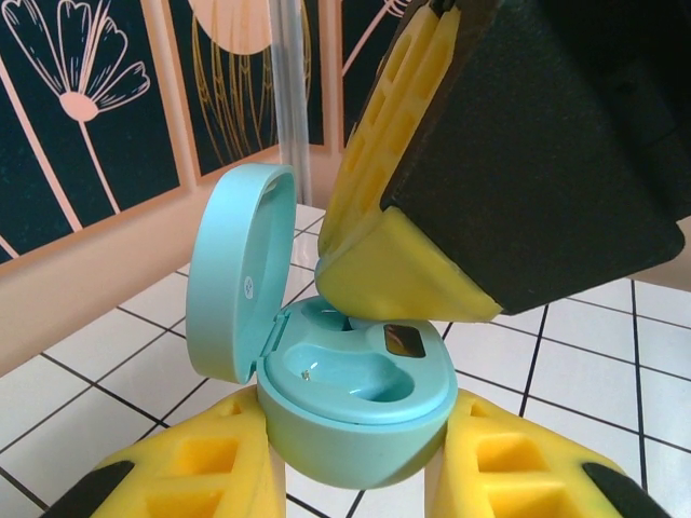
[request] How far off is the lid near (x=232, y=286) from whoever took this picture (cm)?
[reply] 7.0 centimeters
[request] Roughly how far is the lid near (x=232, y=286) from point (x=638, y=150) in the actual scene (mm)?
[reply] 67 millimeters
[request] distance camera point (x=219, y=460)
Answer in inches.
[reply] 2.8 inches
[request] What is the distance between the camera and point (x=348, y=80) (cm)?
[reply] 74.3 centimeters
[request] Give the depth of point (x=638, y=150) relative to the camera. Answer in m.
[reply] 0.064 meters
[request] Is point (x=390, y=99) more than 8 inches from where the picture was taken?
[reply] No
